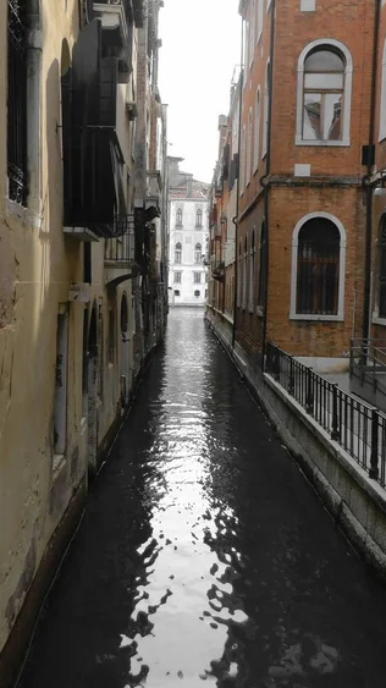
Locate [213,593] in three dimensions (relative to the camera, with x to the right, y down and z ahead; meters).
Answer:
(0.20, 2.50, 7.05)

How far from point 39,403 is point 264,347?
11489 mm

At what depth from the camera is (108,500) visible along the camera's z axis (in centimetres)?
982

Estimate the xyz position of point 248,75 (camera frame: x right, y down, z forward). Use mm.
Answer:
(1926, -9315, 24338)

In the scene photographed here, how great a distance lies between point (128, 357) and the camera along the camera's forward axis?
653 inches

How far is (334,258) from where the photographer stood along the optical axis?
17145 mm

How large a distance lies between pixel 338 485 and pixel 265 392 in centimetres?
757

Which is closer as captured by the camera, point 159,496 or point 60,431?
point 60,431

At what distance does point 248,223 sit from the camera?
22802 millimetres

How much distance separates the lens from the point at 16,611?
5325 mm

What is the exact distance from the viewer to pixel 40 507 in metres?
6.38

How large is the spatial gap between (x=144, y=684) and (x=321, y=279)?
13.0 metres

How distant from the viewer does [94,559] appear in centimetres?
779

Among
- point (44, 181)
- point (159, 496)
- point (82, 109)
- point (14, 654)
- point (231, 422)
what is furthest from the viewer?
point (231, 422)

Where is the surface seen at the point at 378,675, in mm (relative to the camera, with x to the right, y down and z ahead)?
(1460, 2613, 5538)

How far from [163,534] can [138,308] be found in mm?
12523

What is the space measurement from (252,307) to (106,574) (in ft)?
48.0

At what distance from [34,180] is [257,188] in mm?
14541

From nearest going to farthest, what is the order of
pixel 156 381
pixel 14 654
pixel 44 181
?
pixel 14 654
pixel 44 181
pixel 156 381

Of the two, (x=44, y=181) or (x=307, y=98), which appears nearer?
(x=44, y=181)

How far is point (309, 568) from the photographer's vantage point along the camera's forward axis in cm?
762

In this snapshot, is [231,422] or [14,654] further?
[231,422]

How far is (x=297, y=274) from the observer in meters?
17.1
